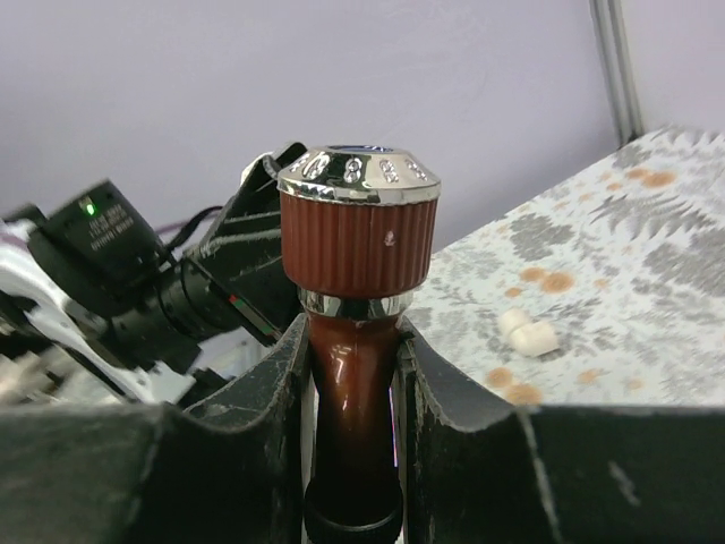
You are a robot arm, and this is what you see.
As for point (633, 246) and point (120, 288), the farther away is point (633, 246).
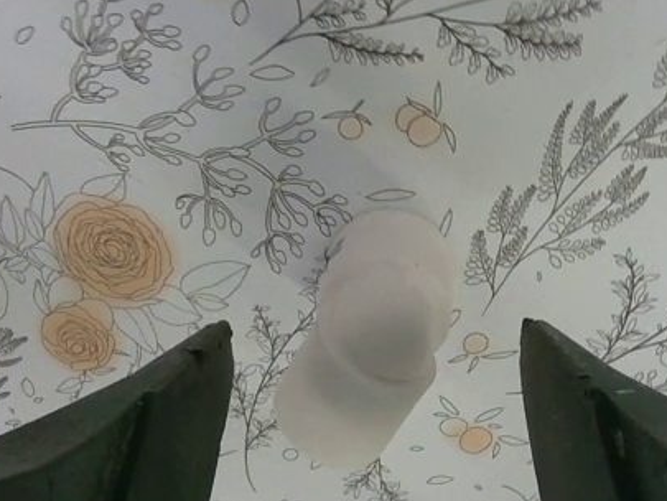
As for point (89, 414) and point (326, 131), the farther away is point (326, 131).
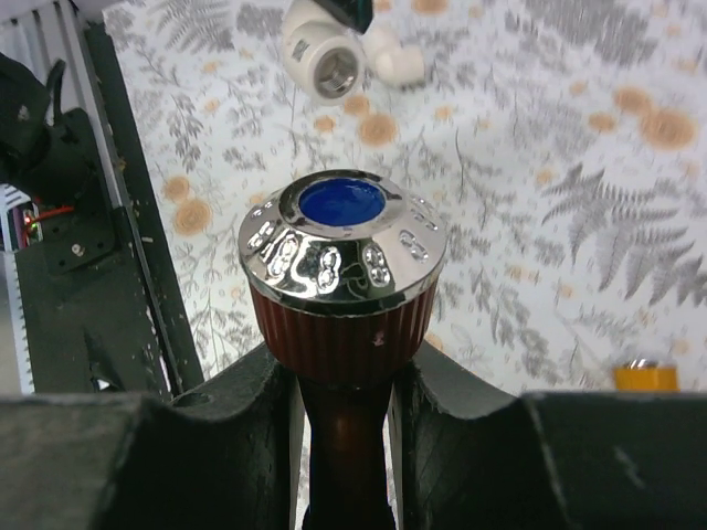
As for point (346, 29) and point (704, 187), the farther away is point (704, 187).
